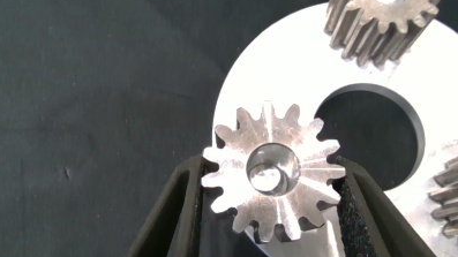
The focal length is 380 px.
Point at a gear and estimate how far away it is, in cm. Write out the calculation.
Location: (381, 12)
Edges: (327, 20), (430, 20)
Span in pixels = 430 - 327 = 103 px
Real span ≈ 4.4 cm
Distance = focal length · real span / span in pixels = 380 · 4.4 / 103 = 16.2 cm
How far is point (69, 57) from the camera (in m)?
0.183
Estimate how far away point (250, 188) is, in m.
0.104
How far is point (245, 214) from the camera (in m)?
0.102
